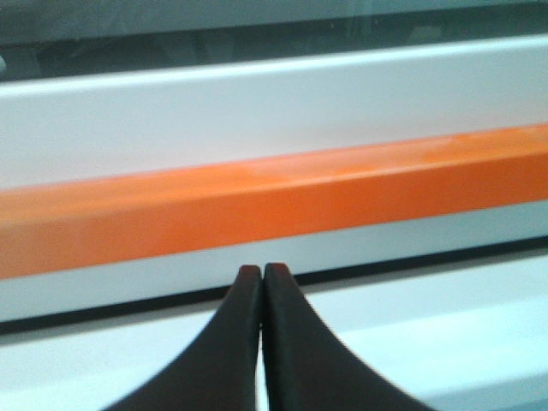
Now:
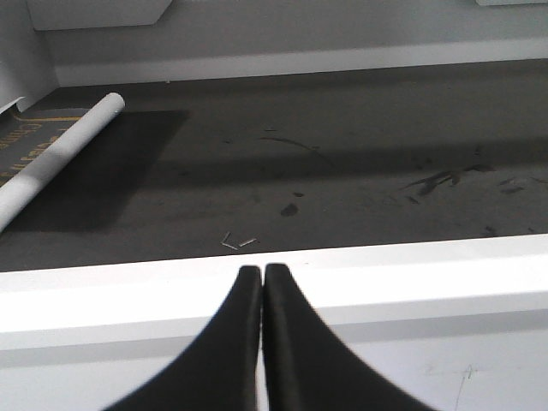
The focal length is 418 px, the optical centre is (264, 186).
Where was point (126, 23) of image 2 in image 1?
out of view
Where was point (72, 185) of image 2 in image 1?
out of view
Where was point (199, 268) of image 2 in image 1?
[60, 360]
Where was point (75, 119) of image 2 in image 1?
out of view
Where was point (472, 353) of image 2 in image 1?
out of view
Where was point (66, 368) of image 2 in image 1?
out of view
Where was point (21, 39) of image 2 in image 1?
out of view
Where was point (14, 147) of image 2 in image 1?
out of view
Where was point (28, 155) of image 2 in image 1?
out of view
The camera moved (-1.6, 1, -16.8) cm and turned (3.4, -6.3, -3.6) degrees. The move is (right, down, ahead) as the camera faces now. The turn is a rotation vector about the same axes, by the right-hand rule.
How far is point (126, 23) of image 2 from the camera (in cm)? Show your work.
In image 1: out of view, so can't triangulate
Depth ≈ 91.6 cm
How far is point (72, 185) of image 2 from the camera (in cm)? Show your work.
In image 1: out of view, so can't triangulate
Depth ≈ 52.8 cm
